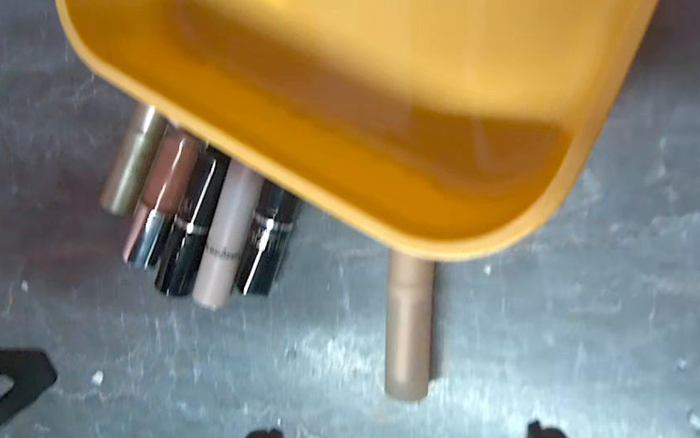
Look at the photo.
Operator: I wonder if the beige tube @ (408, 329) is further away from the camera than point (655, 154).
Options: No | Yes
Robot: Yes
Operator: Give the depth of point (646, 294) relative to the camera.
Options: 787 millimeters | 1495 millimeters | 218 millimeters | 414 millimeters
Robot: 218 millimeters
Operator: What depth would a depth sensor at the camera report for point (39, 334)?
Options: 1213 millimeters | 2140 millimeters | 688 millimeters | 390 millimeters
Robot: 390 millimeters
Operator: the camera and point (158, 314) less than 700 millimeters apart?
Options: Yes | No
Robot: Yes
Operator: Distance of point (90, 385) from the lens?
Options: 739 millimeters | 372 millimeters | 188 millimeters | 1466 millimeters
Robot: 372 millimeters
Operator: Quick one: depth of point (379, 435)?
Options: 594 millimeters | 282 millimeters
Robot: 282 millimeters
